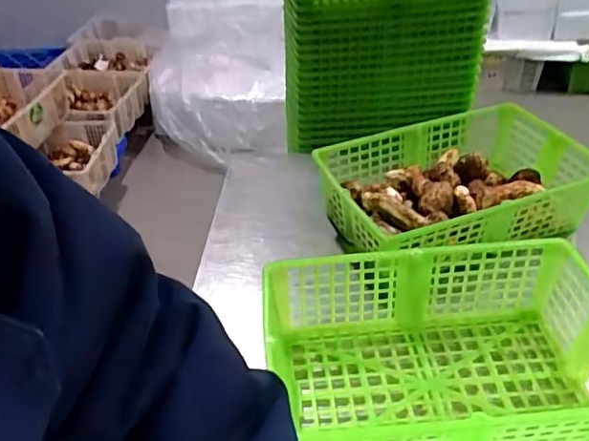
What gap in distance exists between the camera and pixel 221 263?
2.688 feet

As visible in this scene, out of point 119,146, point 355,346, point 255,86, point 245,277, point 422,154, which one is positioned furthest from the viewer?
point 255,86

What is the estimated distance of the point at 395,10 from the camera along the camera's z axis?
3.338ft

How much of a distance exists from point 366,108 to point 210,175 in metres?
1.785

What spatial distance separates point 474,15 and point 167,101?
1819mm

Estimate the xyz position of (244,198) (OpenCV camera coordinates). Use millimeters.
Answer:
(-88, -39, 1002)

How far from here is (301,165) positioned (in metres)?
1.064

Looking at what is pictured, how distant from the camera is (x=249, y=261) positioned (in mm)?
832

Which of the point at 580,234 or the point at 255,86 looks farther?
the point at 255,86

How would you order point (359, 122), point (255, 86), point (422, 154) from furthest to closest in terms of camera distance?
point (255, 86) > point (359, 122) > point (422, 154)

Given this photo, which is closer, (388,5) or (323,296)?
(323,296)

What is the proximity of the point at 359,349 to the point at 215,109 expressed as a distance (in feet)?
7.148

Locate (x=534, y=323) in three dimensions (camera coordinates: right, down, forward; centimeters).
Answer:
(28.6, 12.2, 68.9)

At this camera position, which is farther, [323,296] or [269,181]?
[269,181]

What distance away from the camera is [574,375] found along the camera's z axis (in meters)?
0.630

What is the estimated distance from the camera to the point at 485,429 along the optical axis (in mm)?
491

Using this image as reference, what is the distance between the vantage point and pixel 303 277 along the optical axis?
65.8 centimetres

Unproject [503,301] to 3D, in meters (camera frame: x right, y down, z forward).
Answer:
(0.249, 0.096, 0.690)

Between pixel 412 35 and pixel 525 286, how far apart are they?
0.568m

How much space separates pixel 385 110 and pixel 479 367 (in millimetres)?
634

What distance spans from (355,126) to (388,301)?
561 mm

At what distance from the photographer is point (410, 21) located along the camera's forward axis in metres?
1.044

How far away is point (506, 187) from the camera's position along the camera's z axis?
2.725 ft
